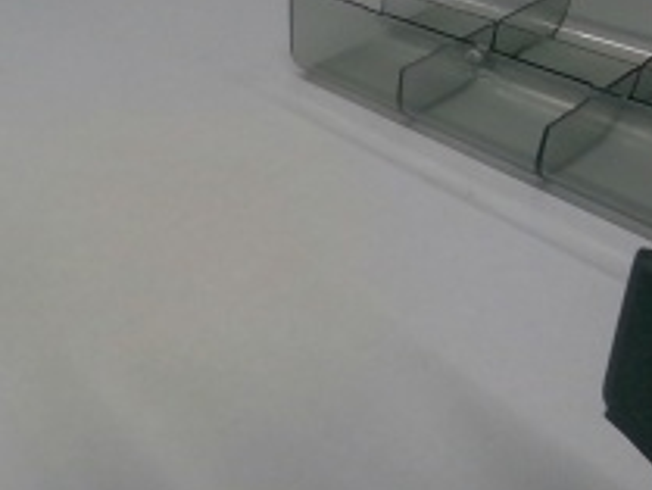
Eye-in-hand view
(1) What is the distance between the spot at pixel (438, 51) and the spot at pixel (79, 291), measured point to point? (Unit: millimeters)
Solution: My estimate is 148 mm.
(2) What is the distance between the spot at pixel (257, 48) and the spot at pixel (42, 113), measured point to point? (Unit: millimeters)
Solution: My estimate is 112 mm.
(3) What is the distance between the spot at pixel (385, 326) and the spot at pixel (600, 273), measured point to point? (Unit: millimeters)
Solution: My estimate is 70 mm.
(4) Now determine: the spot at pixel (375, 216) or the spot at pixel (257, 48), which is farther from the camera?
Solution: The spot at pixel (257, 48), by depth.
